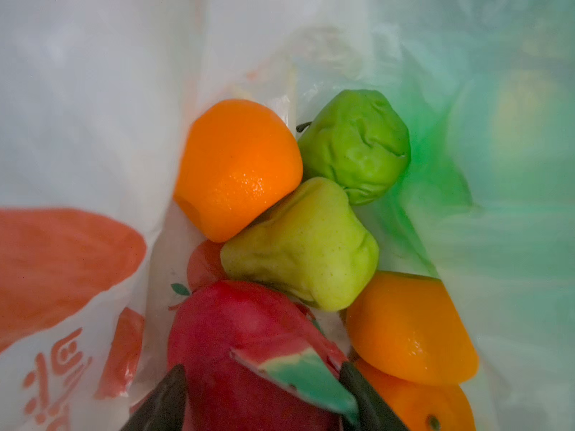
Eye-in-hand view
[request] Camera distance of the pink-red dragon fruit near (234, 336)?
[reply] 83 millimeters.
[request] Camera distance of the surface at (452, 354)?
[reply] 122 millimeters.
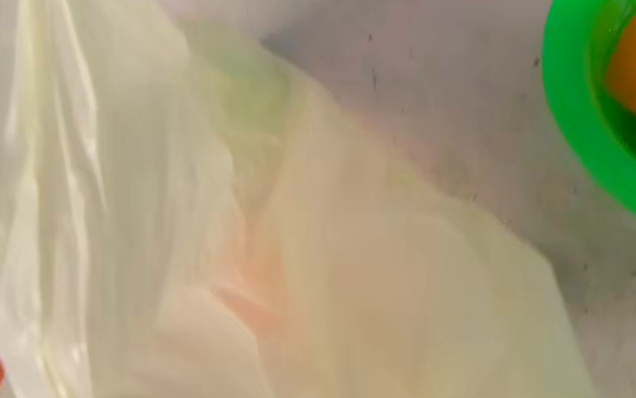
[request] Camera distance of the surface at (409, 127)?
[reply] 320 millimeters.
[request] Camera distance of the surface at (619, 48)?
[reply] 228 millimeters.
